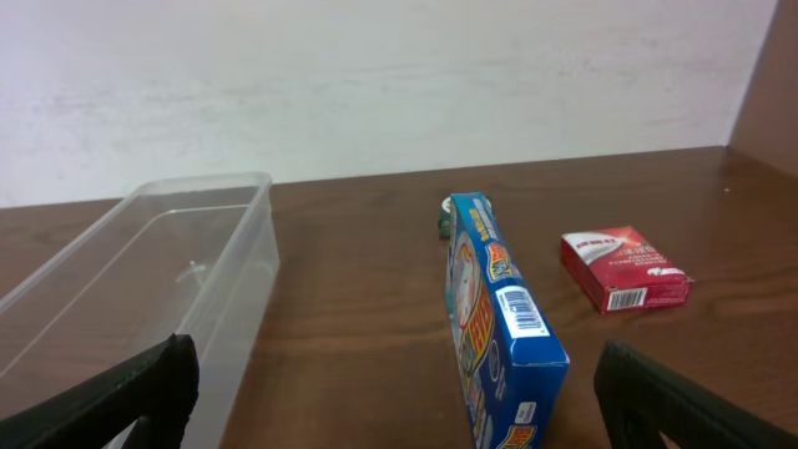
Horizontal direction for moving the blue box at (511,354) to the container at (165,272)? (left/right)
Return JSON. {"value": "left"}
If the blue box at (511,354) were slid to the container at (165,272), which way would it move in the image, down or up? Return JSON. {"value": "up"}
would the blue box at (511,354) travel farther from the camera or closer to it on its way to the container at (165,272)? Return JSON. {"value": "farther"}
